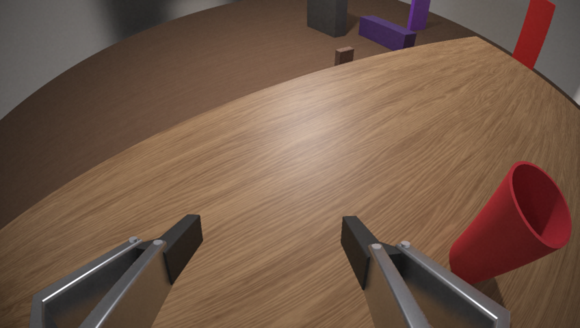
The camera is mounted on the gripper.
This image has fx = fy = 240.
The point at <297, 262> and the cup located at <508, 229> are 15.9 cm apart.
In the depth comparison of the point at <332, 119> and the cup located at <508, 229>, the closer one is the cup located at <508, 229>.
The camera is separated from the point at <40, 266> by 16.4 cm.
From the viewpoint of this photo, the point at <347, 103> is 32.6 cm away.
